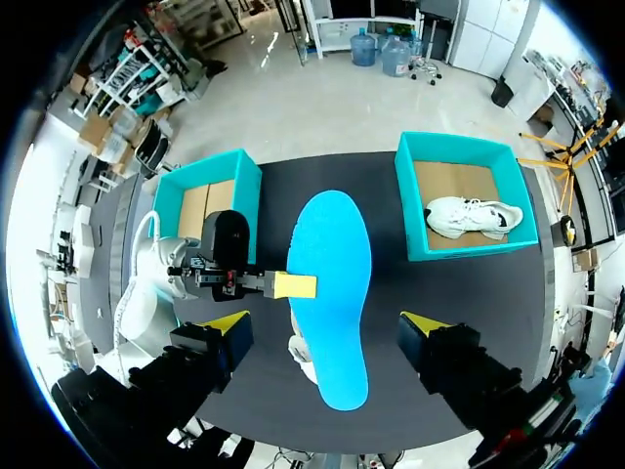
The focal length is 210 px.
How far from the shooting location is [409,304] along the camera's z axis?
18.82 inches

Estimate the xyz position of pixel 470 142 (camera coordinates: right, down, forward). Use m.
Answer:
(0.391, -0.268, 0.409)

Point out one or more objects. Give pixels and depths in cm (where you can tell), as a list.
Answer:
- insole (332,283)
- shoe (300,355): 36.3 cm

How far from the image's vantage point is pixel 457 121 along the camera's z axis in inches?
54.51

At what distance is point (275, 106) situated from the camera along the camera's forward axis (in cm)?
167.1

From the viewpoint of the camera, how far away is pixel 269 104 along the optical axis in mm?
1692

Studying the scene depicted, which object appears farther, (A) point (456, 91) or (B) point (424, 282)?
(A) point (456, 91)

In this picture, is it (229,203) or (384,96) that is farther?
(384,96)

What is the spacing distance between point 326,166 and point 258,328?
510 millimetres

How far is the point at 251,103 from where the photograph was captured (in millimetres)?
1739

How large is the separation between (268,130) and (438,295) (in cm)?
181.1

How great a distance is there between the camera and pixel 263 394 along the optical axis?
0.479 meters

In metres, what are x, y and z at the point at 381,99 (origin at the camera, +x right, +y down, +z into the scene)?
(0.511, -1.312, 1.527)

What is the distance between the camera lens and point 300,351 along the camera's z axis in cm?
37.2

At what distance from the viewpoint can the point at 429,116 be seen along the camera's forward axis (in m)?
1.430

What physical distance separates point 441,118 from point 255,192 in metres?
1.803

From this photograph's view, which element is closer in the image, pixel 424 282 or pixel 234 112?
pixel 424 282

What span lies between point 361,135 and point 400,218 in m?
1.233
